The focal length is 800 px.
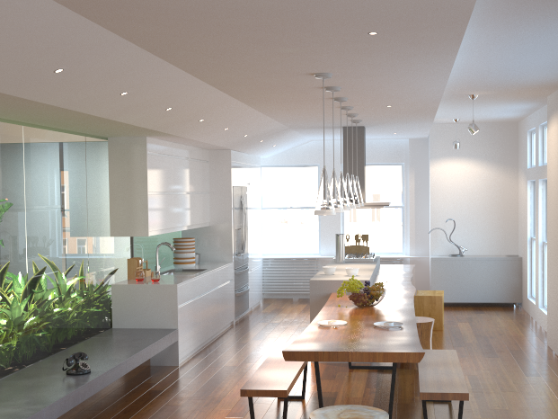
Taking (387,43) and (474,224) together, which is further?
(474,224)

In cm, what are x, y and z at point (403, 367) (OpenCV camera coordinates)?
(120, 151, 755)

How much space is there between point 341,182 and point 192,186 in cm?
297

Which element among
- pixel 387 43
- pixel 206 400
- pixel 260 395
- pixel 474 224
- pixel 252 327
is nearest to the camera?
pixel 387 43

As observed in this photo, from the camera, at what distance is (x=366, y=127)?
1016 centimetres

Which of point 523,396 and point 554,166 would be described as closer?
point 523,396

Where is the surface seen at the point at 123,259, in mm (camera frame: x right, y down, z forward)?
(-1616, 521, 8377)

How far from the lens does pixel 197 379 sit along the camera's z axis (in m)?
7.29

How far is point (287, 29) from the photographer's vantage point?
4.08 m

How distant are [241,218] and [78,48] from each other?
21.9ft

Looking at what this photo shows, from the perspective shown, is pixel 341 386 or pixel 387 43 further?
pixel 341 386

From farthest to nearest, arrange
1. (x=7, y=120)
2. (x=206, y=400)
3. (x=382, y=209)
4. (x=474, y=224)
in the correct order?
(x=382, y=209) → (x=474, y=224) → (x=206, y=400) → (x=7, y=120)

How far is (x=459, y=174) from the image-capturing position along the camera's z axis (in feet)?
39.0

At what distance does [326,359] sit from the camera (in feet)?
16.2

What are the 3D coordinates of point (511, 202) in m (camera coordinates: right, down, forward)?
(3.48, -0.10, 11.76)

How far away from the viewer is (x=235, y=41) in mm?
4411

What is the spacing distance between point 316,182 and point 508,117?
3354 mm

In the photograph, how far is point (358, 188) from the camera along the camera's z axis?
9.15 m

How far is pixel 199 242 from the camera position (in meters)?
10.4

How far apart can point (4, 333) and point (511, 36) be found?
13.6 feet

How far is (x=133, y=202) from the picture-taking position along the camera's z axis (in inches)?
313

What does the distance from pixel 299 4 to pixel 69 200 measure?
4.11 meters

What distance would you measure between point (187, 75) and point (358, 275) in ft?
11.2
